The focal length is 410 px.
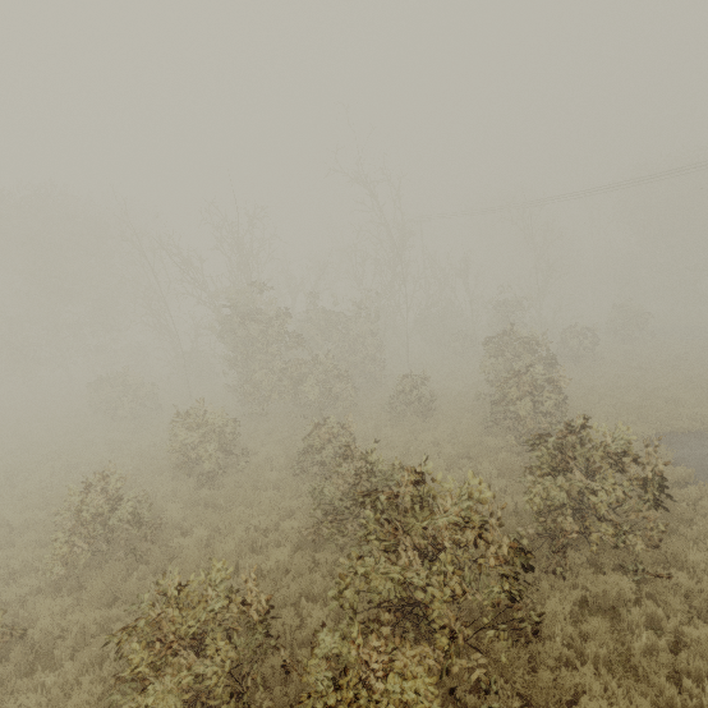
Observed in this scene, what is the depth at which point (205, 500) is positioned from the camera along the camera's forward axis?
12.1 m

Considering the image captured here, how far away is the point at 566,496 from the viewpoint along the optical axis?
8049 mm

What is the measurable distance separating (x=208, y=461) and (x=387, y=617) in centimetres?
887

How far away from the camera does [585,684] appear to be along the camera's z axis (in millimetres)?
5665

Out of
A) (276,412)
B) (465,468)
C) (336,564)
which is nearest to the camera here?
(336,564)

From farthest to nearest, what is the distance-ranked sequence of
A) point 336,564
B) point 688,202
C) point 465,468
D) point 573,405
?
point 688,202, point 573,405, point 465,468, point 336,564

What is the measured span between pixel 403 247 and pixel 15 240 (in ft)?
85.1

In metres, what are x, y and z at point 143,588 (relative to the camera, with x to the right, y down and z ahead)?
(-4.35, 4.87, 8.62)

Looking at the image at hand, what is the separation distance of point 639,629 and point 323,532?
5.46 m

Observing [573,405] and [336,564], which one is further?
[573,405]

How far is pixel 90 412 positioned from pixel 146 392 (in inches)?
156

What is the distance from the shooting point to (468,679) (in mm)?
4835

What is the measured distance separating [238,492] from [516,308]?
856 inches

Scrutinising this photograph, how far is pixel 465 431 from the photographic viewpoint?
1528 cm

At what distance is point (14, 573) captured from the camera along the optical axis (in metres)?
9.84

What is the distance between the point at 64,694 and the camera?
6.57m

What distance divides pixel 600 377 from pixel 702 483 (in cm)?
1208

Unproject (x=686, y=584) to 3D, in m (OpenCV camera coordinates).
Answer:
(5.76, 3.99, 7.08)

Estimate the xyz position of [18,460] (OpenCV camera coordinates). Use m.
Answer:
(-13.54, 4.32, 16.75)

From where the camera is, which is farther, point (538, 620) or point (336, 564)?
point (336, 564)

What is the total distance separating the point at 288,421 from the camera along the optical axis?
63.1 ft

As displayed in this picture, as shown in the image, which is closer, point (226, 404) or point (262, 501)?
point (262, 501)

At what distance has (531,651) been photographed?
6138mm
